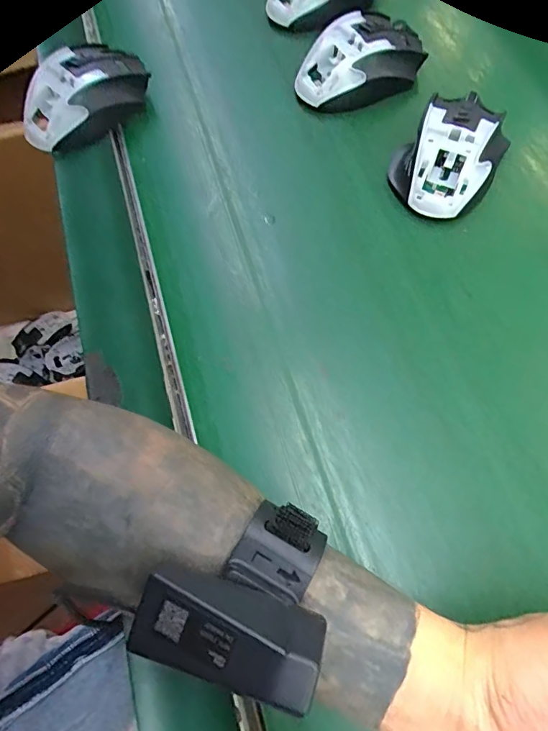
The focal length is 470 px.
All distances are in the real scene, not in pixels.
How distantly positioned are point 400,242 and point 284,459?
0.186 meters

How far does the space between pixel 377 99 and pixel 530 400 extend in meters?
0.286

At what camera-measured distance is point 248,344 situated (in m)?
0.322

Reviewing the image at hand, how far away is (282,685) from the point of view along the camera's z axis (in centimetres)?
15.1

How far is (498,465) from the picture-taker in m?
0.285

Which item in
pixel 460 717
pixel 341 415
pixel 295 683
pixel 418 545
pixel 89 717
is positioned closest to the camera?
pixel 295 683

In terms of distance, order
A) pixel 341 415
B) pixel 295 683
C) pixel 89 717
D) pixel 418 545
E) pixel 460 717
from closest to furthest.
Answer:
pixel 295 683
pixel 460 717
pixel 418 545
pixel 341 415
pixel 89 717

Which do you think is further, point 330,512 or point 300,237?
point 300,237

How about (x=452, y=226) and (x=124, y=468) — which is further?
(x=452, y=226)

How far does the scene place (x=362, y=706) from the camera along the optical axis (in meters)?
0.195

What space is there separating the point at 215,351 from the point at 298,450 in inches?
3.45

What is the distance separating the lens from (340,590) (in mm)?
202

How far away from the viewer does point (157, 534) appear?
0.202 metres

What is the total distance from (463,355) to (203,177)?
0.246 meters

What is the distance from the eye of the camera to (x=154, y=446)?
219mm

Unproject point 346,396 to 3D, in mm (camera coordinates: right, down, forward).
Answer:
(48, 20, 310)

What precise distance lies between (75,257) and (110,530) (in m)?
0.218

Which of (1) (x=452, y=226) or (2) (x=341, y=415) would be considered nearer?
(2) (x=341, y=415)

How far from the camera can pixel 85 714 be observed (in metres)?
0.337

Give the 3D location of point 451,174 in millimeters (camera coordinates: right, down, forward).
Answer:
(134, -144, 351)

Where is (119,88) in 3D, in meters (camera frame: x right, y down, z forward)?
(-0.134, -0.240, 0.403)

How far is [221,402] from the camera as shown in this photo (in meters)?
0.302
